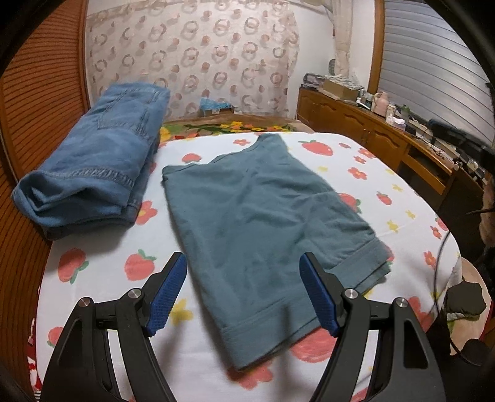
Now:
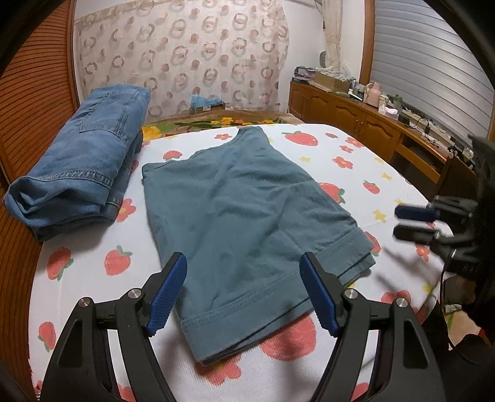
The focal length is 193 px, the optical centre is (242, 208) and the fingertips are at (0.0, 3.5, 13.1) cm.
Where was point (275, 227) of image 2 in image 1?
[302, 235]
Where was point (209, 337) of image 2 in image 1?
[250, 343]
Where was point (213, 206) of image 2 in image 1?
[240, 212]
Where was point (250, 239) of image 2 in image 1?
[279, 247]
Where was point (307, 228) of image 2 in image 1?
[331, 236]
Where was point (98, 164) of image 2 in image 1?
[120, 163]
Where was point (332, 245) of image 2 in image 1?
[354, 254]
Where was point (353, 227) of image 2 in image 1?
[372, 236]
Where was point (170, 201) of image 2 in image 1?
[196, 206]
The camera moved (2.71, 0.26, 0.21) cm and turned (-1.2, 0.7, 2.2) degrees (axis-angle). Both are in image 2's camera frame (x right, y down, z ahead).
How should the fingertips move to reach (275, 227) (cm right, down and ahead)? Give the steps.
Same point in image 1: (302, 235)
Lens distortion: too large to triangulate
Estimated depth ≈ 19.1 cm
Right of the camera = (x − centre x) × depth ÷ focal length = (275 − 242) × 19.1 ÷ 193 = 3.3 cm
Down from the camera = (y − centre y) × depth ÷ focal length = (227 − 208) × 19.1 ÷ 193 = 1.9 cm
From the fingertips = (right, down, depth) − fingertips = (3.3, 1.9, 19.1) − (0.0, 3.5, 13.1) = (3.3, -1.6, 6.0) cm
Between the fingers? no
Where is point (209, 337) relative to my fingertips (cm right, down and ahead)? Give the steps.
Same point in image 1: (250, 343)
Lens distortion: too large to triangulate
Estimated depth ≈ 10.1 cm
Right of the camera ≈ -2.1 cm
Down from the camera ≈ 8.2 cm
From the fingertips = (right, down, depth) − fingertips = (-2.1, 8.2, 10.1) − (0.0, 3.5, 13.1) = (-2.1, 4.7, -3.0) cm
Between the fingers? no
